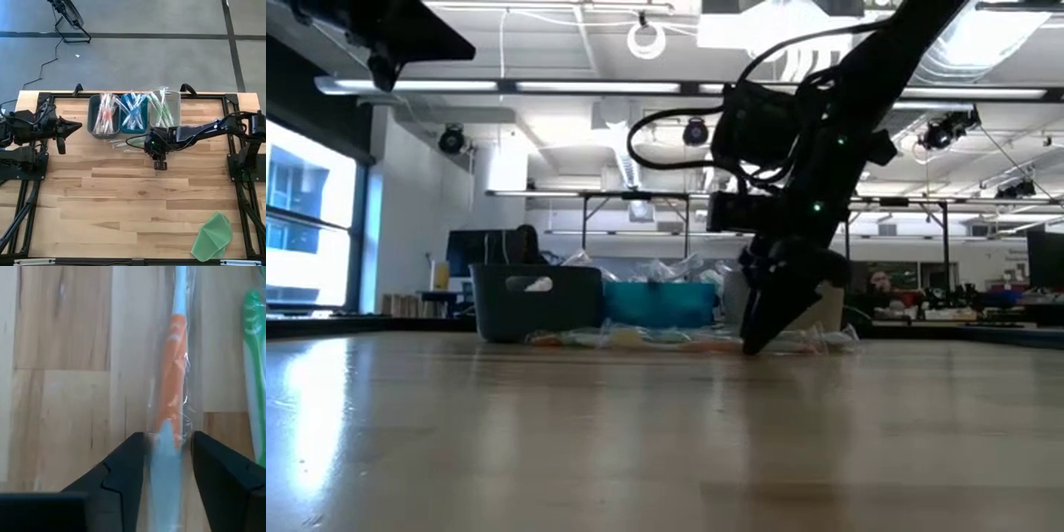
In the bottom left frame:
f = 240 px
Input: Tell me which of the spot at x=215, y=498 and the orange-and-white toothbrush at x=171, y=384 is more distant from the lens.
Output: orange-and-white toothbrush at x=171, y=384
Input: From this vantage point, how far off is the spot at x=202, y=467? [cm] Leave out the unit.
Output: 8.7
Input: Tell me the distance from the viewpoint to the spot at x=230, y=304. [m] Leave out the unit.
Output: 0.107
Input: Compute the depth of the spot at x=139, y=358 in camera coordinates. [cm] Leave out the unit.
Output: 10.4
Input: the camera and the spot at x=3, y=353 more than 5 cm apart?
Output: yes
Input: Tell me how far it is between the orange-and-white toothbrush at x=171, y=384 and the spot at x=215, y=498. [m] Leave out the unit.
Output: 0.046
